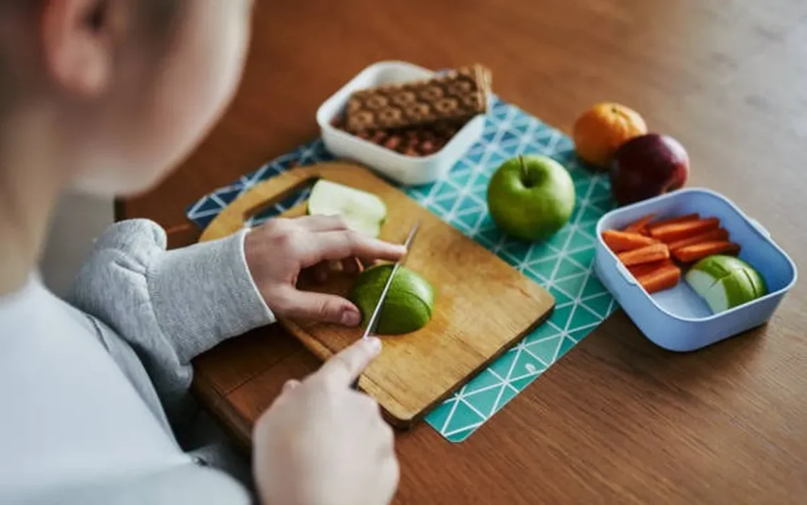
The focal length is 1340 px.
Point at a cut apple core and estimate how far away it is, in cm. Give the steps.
Pixel: (349, 206)
Edges: (311, 190), (384, 221)
Size in pixels = √((384 - 311)² + (221 - 190)²) = 79 px
Actual size ≈ 7.0 cm
Distance = focal length · actual size / size in pixels = 1340 · 7.0 / 79 = 118.7 cm
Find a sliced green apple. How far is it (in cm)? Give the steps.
Pixel: (725, 281)
Edges: (685, 276), (767, 288)
Size in pixels = √((767 - 685)² + (288 - 276)²) = 83 px
Actual size ≈ 6.7 cm
Distance = focal length · actual size / size in pixels = 1340 · 6.7 / 83 = 108.2 cm
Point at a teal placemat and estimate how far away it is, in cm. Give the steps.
Pixel: (478, 224)
Edges: (313, 141), (600, 321)
Size in pixels = √((600 - 313)² + (321 - 141)²) = 339 px
Actual size ≈ 30.0 cm
Distance = focal length · actual size / size in pixels = 1340 · 30.0 / 339 = 118.6 cm
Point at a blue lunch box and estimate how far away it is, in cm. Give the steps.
Pixel: (681, 301)
Edges: (594, 269), (794, 279)
Size in pixels = √((794 - 594)² + (279 - 269)²) = 200 px
Actual size ≈ 16.6 cm
Distance = focal length · actual size / size in pixels = 1340 · 16.6 / 200 = 111.2 cm
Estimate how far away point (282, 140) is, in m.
1.319
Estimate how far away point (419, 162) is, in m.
1.230
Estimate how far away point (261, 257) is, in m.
1.096
